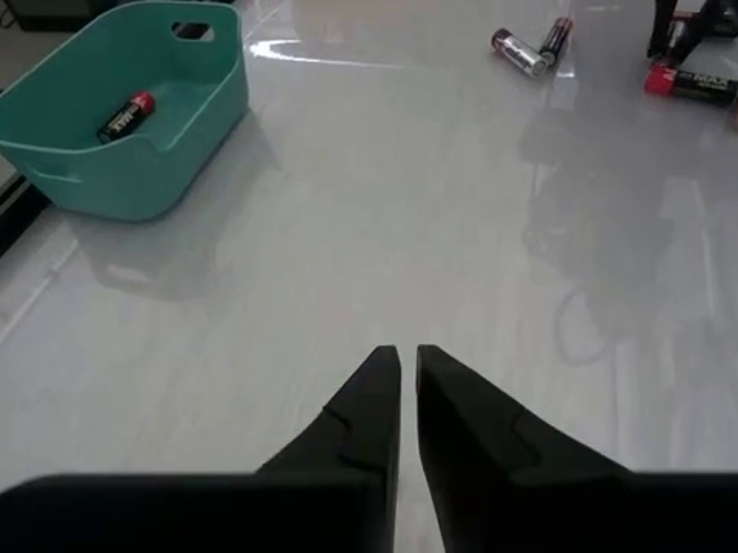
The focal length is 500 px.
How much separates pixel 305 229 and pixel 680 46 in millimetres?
273

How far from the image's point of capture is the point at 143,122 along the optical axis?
1.117 feet

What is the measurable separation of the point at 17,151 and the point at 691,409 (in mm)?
325

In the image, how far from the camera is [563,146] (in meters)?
0.295

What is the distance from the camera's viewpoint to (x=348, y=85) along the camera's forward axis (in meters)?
0.355

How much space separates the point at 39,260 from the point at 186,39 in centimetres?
17.8

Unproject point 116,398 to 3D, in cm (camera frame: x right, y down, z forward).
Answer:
(-11.3, 5.4, 21.7)

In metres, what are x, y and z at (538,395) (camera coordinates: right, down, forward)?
(0.069, 0.049, 0.203)

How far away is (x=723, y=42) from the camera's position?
346 mm

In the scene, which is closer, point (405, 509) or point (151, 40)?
point (405, 509)

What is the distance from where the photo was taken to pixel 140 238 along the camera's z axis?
277 mm

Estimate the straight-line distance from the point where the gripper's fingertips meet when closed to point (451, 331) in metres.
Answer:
0.119

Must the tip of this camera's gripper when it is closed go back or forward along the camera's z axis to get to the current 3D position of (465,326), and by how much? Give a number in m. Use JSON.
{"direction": "forward", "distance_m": 0.116}

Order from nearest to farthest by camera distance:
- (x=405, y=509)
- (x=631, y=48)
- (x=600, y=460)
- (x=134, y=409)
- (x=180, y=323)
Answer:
(x=600, y=460), (x=405, y=509), (x=134, y=409), (x=180, y=323), (x=631, y=48)

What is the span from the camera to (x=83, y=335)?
240 mm

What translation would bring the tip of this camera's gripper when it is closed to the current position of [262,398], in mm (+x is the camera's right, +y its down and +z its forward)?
(-54, 32, 103)

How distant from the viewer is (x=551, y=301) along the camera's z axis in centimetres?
23.0

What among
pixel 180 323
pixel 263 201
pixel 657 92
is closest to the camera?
pixel 180 323

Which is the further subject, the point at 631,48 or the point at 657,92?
the point at 631,48

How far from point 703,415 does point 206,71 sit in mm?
351

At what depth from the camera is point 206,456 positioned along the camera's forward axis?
19.8 cm

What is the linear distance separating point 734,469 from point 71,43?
1.310 feet

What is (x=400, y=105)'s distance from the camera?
33.4 cm

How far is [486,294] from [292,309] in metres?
0.092

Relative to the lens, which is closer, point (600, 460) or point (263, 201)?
point (600, 460)

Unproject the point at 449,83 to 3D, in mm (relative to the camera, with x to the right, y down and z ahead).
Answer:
(56, -133, 346)

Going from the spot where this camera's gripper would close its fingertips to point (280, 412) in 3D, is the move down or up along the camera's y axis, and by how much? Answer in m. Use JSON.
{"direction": "down", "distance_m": 0.037}
